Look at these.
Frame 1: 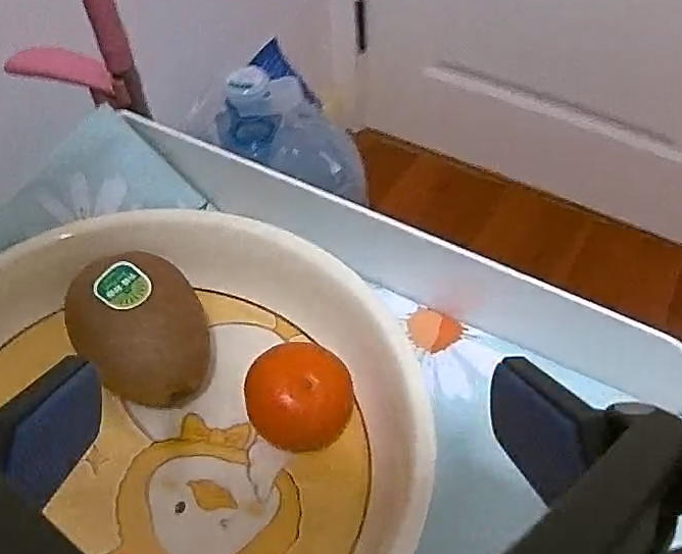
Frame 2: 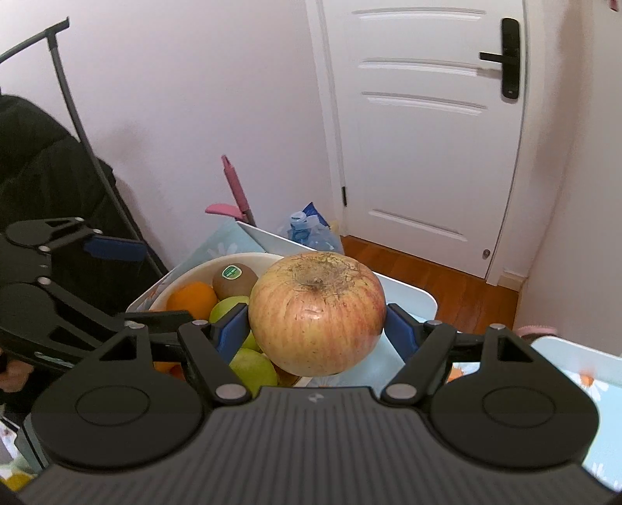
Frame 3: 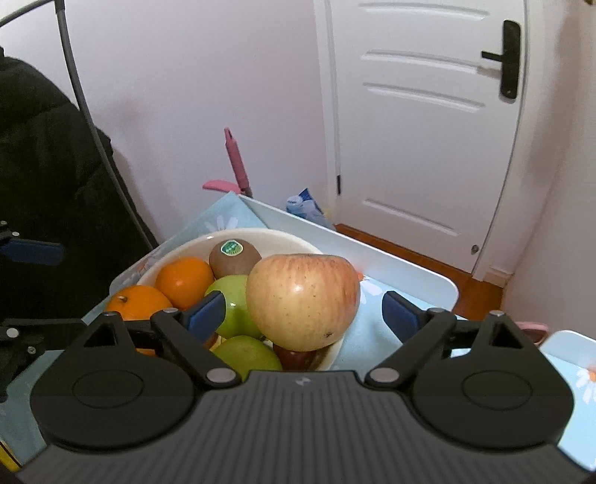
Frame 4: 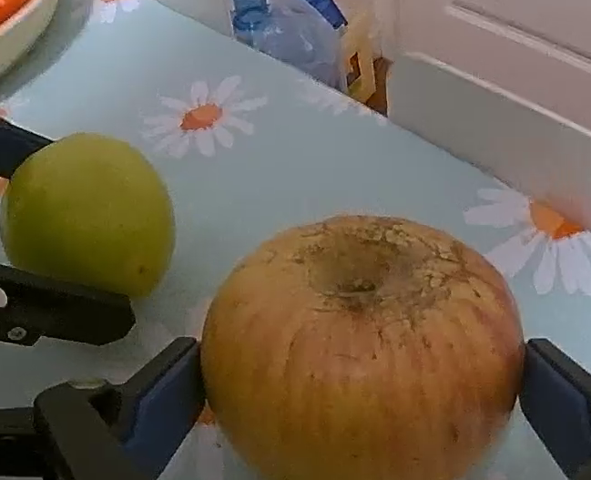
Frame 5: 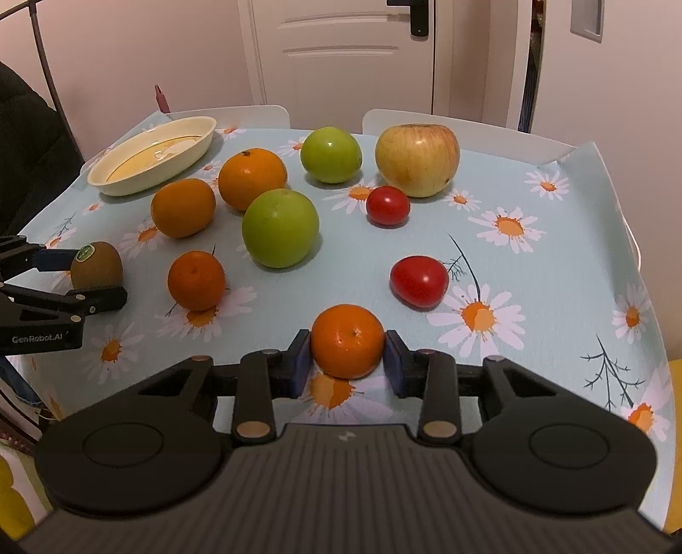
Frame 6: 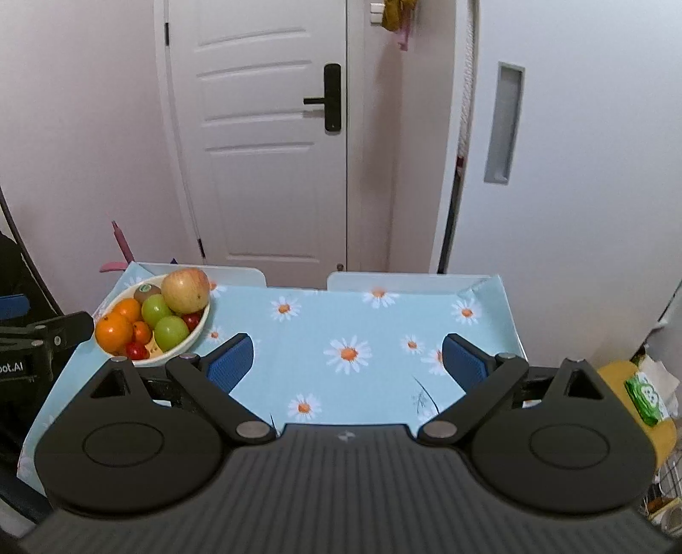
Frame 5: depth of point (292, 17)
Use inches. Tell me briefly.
Point (292, 17) lies at roughly 39.7in from the camera.
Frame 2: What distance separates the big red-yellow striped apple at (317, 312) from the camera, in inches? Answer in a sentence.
From the look of it, the big red-yellow striped apple at (317, 312) is 4.4in from the camera.
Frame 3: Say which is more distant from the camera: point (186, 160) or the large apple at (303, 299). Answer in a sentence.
Measured from the camera, the farther of point (186, 160) and the large apple at (303, 299) is point (186, 160).
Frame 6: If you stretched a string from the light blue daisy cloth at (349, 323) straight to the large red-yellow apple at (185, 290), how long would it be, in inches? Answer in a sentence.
The actual distance between the light blue daisy cloth at (349, 323) and the large red-yellow apple at (185, 290) is close to 9.5in.
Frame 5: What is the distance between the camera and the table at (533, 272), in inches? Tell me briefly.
The table at (533, 272) sits 8.0in from the camera.
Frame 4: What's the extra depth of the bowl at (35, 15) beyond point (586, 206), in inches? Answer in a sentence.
Along the optical axis, the bowl at (35, 15) lies beyond point (586, 206) by 4.6in.
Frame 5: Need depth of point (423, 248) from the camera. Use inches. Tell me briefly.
Point (423, 248) sits 9.0in from the camera.
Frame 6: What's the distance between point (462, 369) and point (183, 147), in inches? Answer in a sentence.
In the real scene, point (462, 369) and point (183, 147) are separated by 58.9in, point to point.
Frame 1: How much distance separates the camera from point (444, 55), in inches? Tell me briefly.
Point (444, 55) has a depth from the camera of 51.6in.
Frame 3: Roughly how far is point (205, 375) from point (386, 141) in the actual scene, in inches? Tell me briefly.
Point (205, 375) and point (386, 141) are 46.2in apart.
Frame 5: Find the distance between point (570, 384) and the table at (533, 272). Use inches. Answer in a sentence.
The distance of point (570, 384) from the table at (533, 272) is about 3.5in.
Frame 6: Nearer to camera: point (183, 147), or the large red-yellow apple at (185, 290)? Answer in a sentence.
Checking point (183, 147) against the large red-yellow apple at (185, 290), the one with less depth is the large red-yellow apple at (185, 290).
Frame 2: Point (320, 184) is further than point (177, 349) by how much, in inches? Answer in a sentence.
How much farther point (320, 184) is than point (177, 349) from the camera: 50.1in.
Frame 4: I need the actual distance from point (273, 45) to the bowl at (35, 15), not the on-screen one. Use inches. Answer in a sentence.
The straight-line distance between point (273, 45) and the bowl at (35, 15) is 27.6in.
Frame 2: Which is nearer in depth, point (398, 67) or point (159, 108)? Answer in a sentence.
Point (398, 67) and point (159, 108) differ in depth, and the closer of them is point (159, 108).
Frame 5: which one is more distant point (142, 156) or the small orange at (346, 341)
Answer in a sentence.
Comparing point (142, 156) with the small orange at (346, 341), the object at greater depth is point (142, 156).
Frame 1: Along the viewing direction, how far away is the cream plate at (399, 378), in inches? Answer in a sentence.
The camera is separated from the cream plate at (399, 378) by 9.9in.
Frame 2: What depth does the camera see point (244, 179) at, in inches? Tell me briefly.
The camera sees point (244, 179) at a depth of 38.5in.
